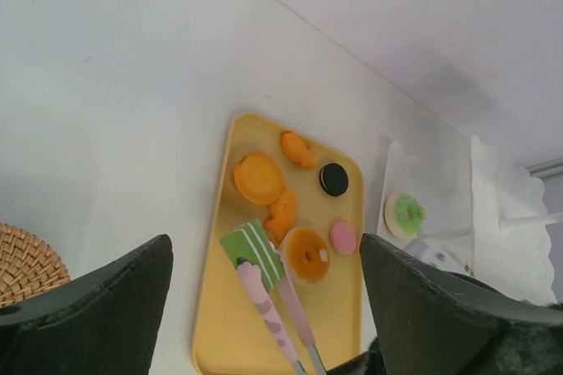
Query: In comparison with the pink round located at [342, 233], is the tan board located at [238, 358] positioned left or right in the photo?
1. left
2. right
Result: 1
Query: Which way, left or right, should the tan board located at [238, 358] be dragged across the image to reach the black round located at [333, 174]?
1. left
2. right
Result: 2
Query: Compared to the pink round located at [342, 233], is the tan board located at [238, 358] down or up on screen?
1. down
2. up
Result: 1
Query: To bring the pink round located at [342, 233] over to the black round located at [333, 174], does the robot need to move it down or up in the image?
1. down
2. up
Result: 2
